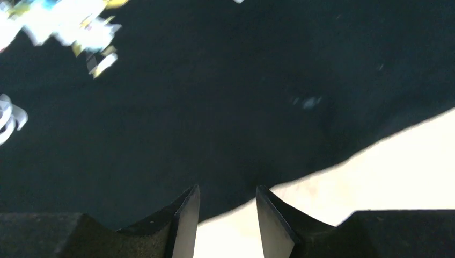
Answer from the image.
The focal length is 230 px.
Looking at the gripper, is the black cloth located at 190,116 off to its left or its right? left
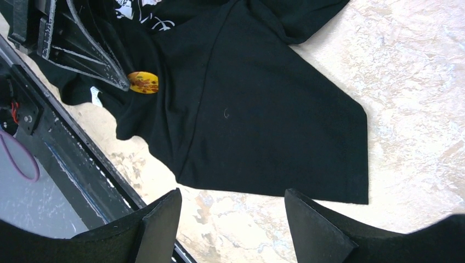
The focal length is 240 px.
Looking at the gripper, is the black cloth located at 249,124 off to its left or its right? right
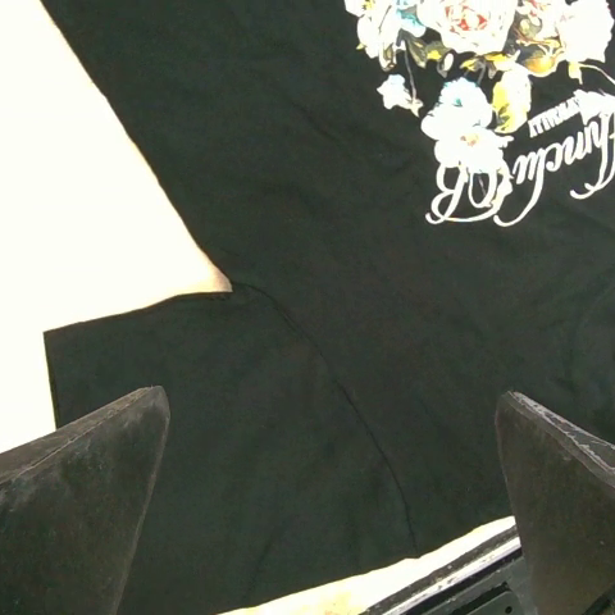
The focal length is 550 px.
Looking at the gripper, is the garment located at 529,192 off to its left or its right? right
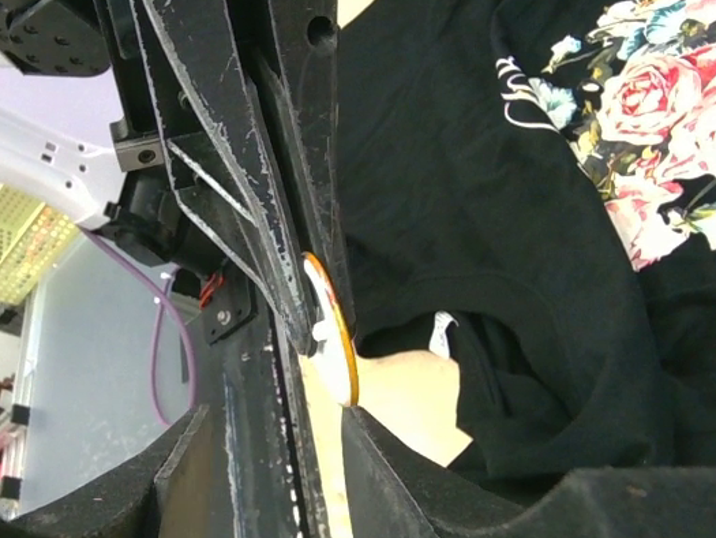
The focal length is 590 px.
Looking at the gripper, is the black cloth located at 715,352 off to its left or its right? right
